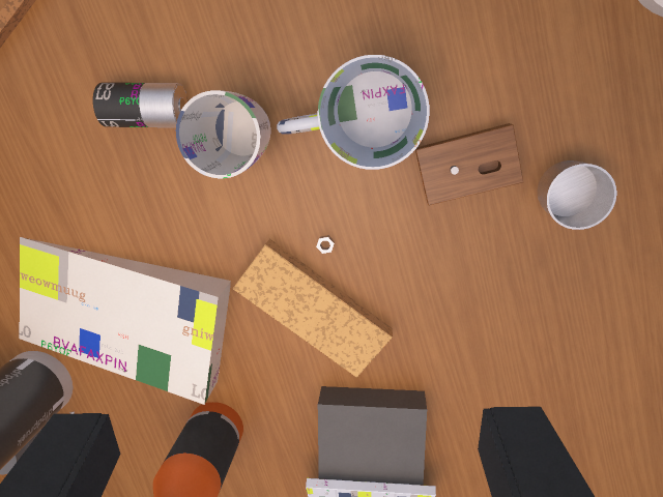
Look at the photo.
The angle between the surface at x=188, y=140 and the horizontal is 88 deg.
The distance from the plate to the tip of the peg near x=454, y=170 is 6 mm.
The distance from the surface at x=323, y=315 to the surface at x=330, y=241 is 61 mm.
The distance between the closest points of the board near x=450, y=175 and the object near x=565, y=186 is 14 mm.
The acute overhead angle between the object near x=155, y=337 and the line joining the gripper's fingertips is 12 deg.
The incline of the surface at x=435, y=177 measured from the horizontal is 0 deg.
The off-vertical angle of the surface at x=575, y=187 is 90 deg.
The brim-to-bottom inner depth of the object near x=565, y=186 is 29 mm.
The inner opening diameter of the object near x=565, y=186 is 45 mm.
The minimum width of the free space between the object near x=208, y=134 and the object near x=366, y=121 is 7 mm.
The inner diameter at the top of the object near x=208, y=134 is 53 mm.
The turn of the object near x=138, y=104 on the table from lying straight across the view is 0 deg.
